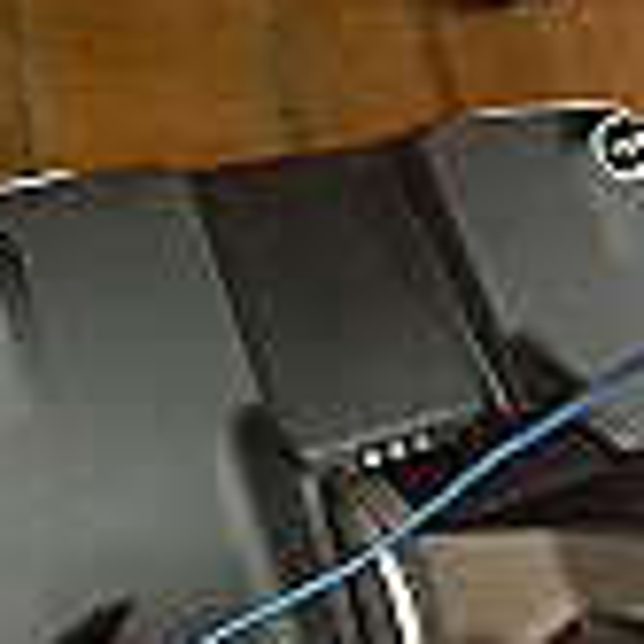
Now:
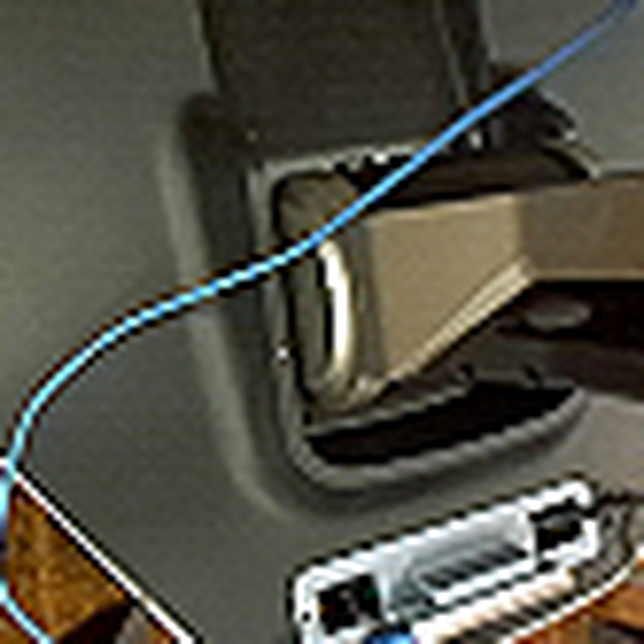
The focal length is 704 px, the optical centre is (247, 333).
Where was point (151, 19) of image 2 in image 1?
[200, 350]
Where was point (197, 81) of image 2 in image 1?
[245, 393]
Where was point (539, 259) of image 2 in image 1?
[586, 592]
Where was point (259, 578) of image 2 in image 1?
out of view
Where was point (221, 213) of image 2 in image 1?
[279, 518]
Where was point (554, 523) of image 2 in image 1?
out of view
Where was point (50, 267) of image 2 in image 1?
[128, 589]
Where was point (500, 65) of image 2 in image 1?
[515, 339]
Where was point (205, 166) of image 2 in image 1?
[260, 474]
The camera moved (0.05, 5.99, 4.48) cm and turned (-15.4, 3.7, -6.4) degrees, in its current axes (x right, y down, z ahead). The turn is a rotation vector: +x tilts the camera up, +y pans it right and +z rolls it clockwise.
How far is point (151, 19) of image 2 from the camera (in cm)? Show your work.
In image 1: (200, 350)
Lens distortion: small
Corrected for the turn = (200, 350) rotated by (15.4, -3.7, 6.4) degrees = (161, 149)
Disparity in y = 149 - 19 = 130 px
Pixels from centre = 149 - 333 = -184 px
Depth = (focal length * move down - pixels from centre * move ahead) / disparity = (704 * 5.99 - (-184) * 4.48) / 130 = (4216.96 - (-824.32)) / 130 = 5041.28 / 130 = 38.8 cm
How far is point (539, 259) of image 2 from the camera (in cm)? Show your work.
In image 1: (586, 592)
Lens distortion: small
Corrected for the turn = (586, 592) rotated by (15.4, -3.7, 6.4) degrees = (494, 418)
Disparity in y = 418 - 259 = 159 px
Pixels from centre = 418 - 333 = 85 px
Depth = (focal length * move down - pixels from centre * move ahead) / disparity = (704 * 5.99 - 85 * 4.48) / 159 = (4216.96 - 380.8) / 159 = 3836.16 / 159 = 24.1 cm
